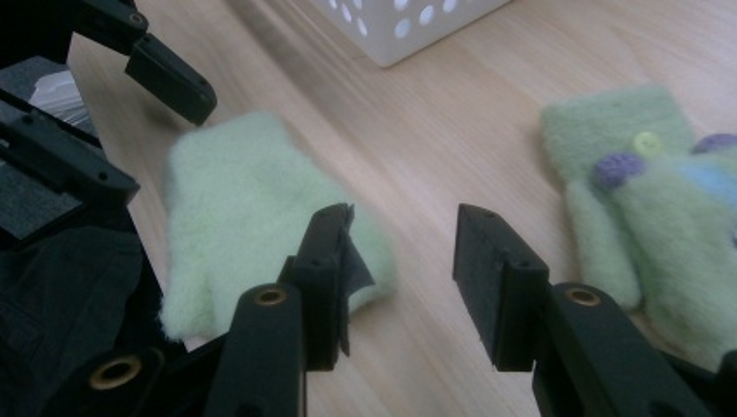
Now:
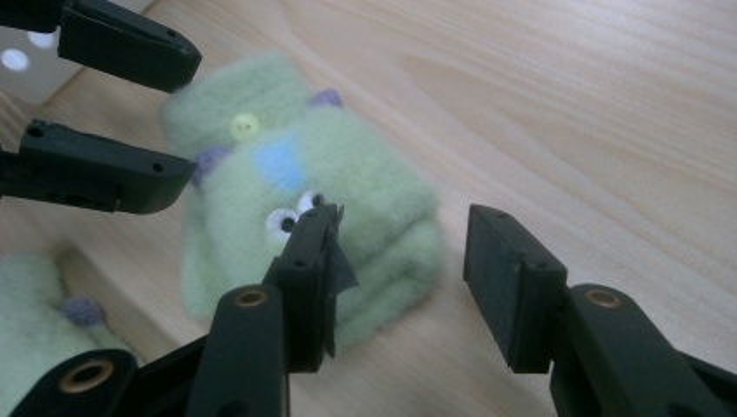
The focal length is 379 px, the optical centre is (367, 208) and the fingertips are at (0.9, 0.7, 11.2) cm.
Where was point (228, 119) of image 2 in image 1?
[632, 133]
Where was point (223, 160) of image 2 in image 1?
[648, 168]
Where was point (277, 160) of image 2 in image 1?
[718, 183]
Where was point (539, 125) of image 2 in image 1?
out of view
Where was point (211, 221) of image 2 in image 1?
[654, 218]
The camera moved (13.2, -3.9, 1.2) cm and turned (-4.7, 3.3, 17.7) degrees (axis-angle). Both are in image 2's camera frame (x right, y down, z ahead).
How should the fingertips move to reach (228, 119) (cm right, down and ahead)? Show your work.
Match in image 1: (632, 133)
Lens distortion: small
Without the rotation = (632, 133) rotated by (4.7, -3.3, -17.7) degrees = (569, 30)
Shift in x = 569 - 228 = 341 px
Pixels from centre = 569 - 367 = 202 px
Depth = (focal length * move right - pixels from centre * move ahead) / shift = (379 * 13.2 - 202 * 1.2) / 341 = (5002.8 - 242.4) / 341 = 4760.4 / 341 = 14.0 cm
Right of the camera = (x - centre x) * depth / focal length = (228 - 367) * 14.0 / 379 = -5.1 cm
Down from the camera = (y - centre y) * depth / focal length = (119 - 208) * 14.0 / 379 = -3.3 cm
Offset = (right, down, depth) - fingertips = (-5.1, -3.3, 14.0) - (0.9, 0.7, 11.2) = (-6.0, -4.0, 2.8) cm
If I closed now, would that point be between the fingertips? no
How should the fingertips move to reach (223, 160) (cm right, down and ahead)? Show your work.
Match in image 1: (648, 168)
Lens distortion: small
Without the rotation = (648, 168) rotated by (4.7, -3.3, -17.7) degrees = (592, 60)
Shift in x = 592 - 223 = 369 px
Pixels from centre = 592 - 367 = 225 px
Depth = (focal length * move right - pixels from centre * move ahead) / shift = (379 * 13.2 - 225 * 1.2) / 369 = (5002.8 - 270) / 369 = 4732.8 / 369 = 12.8 cm
Right of the camera = (x - centre x) * depth / focal length = (223 - 367) * 12.8 / 379 = -4.9 cm
Down from the camera = (y - centre y) * depth / focal length = (160 - 208) * 12.8 / 379 = -1.6 cm
Offset = (right, down, depth) - fingertips = (-4.9, -1.6, 12.8) - (0.9, 0.7, 11.2) = (-5.8, -2.3, 1.6) cm
If I closed now, would that point be between the fingertips? no
